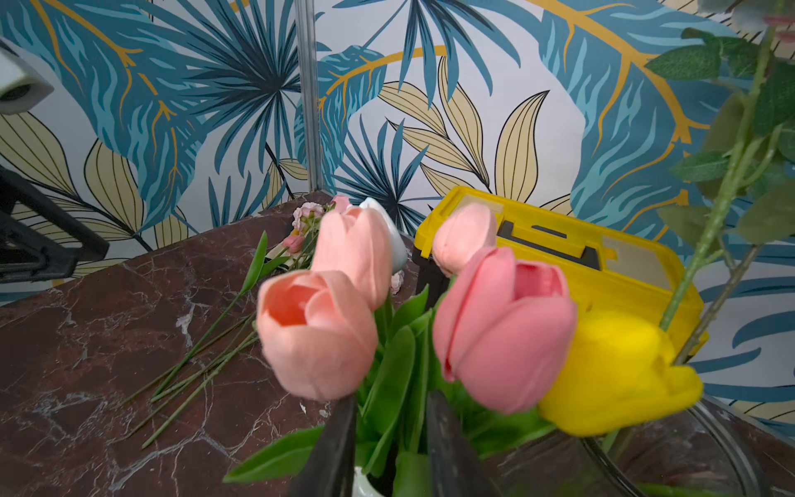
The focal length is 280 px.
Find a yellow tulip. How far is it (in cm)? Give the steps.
Location: (619, 385)
Endpoints: (603, 433), (656, 326)
Apparent size = √((656 - 603)² + (433 - 326)²) = 119 px
True size ≈ 3.5 cm
Depth = focal length × true size / apparent size = 280 × 3.5 / 119 = 8.2 cm
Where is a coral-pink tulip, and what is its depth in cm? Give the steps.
Location: (468, 232)
Endpoints: (434, 260), (493, 214)
Apparent size = √((493 - 434)² + (260 - 214)²) = 75 px
True size ≈ 3.9 cm
Depth = focal length × true size / apparent size = 280 × 3.9 / 75 = 14.6 cm
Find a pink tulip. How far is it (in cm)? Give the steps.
Location: (506, 314)
Endpoints: (475, 400), (530, 261)
Apparent size = √((530 - 475)² + (400 - 261)²) = 149 px
True size ≈ 4.2 cm
Depth = focal length × true size / apparent size = 280 × 4.2 / 149 = 7.9 cm
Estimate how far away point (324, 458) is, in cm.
6.6
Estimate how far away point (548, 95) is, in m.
0.45
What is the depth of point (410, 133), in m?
0.64
